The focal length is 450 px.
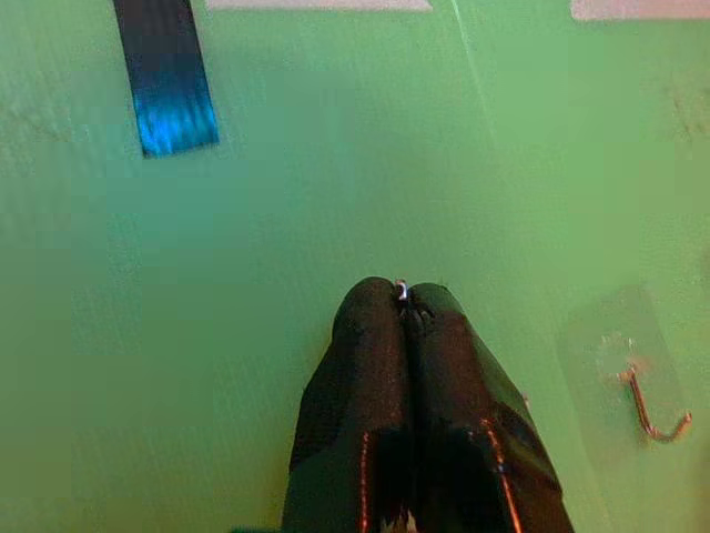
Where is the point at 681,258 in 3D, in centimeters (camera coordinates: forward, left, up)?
(17.1, -12.4, 0.3)

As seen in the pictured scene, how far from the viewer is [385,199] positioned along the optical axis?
0.121 m

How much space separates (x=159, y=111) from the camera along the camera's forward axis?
0.100 meters

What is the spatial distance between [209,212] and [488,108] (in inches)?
3.61

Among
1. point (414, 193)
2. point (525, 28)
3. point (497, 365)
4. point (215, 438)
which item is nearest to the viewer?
point (497, 365)

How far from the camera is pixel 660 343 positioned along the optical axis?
0.157m

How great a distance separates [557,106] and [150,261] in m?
0.138

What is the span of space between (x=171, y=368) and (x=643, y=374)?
0.147 m

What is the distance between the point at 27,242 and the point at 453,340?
8.3 cm

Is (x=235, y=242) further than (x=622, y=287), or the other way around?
(x=622, y=287)

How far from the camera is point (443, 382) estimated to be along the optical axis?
6.5cm

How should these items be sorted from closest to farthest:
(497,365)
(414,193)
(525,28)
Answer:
(497,365)
(414,193)
(525,28)

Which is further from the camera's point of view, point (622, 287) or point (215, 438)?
point (622, 287)

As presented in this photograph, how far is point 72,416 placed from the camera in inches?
3.37

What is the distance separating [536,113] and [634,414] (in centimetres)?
10.3

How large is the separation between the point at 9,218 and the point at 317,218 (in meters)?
0.063

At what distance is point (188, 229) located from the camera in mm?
99

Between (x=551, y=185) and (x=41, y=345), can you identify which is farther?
(x=551, y=185)

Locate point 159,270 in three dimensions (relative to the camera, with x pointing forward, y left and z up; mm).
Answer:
(96, 42, -1)

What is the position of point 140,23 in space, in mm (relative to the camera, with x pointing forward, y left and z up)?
(101, 49, 55)

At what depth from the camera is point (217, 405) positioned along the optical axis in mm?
95

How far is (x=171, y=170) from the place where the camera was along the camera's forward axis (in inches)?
3.92

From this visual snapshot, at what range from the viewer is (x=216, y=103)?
0.105m
